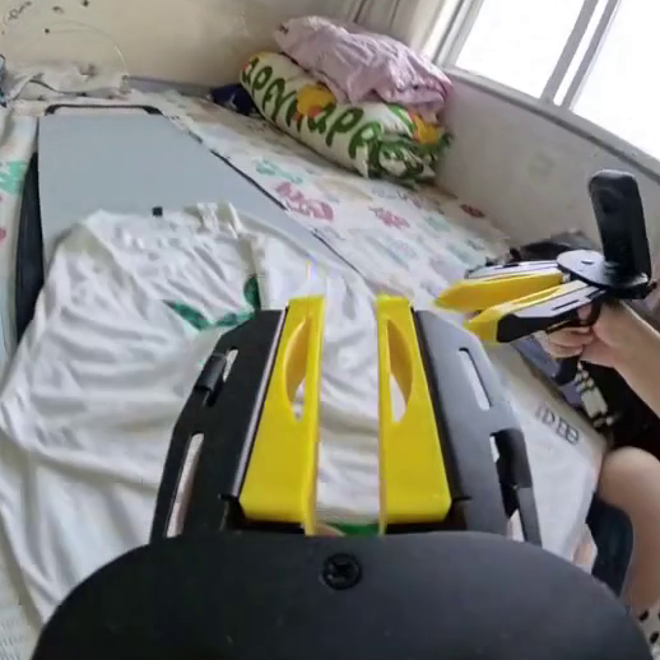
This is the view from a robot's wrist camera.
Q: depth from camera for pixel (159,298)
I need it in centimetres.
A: approximately 54.7cm
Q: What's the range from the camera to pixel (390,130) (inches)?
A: approximately 63.9in
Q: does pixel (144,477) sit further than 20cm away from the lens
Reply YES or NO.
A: YES
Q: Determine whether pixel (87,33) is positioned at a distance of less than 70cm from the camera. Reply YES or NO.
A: NO
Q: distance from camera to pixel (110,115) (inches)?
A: approximately 49.3in
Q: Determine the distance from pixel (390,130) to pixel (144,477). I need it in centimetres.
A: approximately 180.1cm
